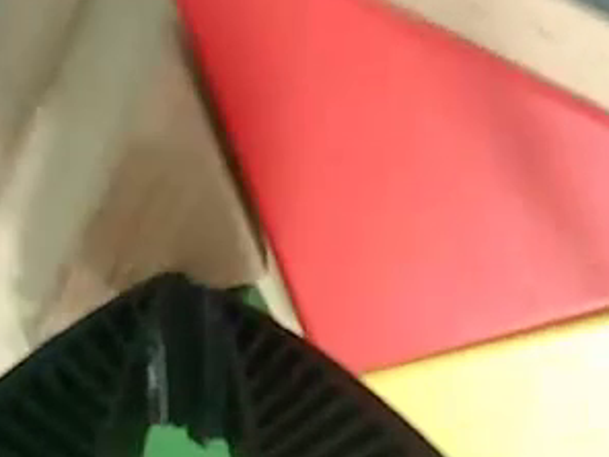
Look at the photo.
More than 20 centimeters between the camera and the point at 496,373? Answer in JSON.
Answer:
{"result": false}
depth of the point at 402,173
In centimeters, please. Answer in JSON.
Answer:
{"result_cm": 11.5}
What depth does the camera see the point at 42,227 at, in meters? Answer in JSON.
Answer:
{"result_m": 0.121}
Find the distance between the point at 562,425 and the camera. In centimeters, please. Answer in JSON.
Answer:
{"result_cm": 13.2}
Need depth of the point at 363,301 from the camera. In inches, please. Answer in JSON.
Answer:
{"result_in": 4.9}
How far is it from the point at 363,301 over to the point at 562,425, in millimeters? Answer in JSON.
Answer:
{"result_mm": 33}
